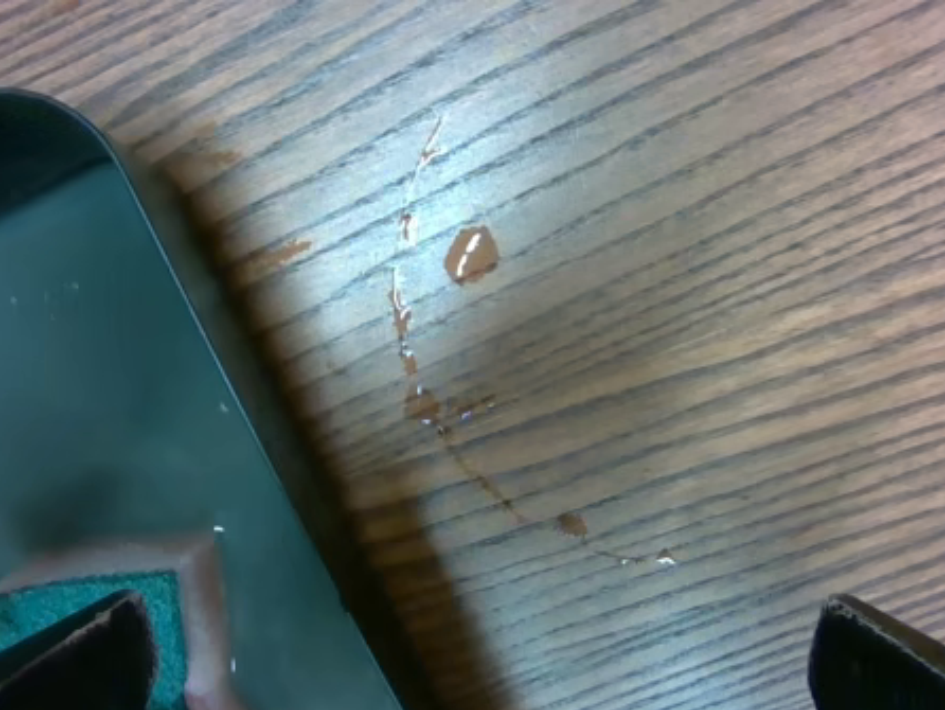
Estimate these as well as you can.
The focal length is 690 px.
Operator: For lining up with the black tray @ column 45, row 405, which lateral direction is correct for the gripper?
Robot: Left.
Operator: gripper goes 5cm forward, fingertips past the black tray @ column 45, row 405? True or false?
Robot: False.
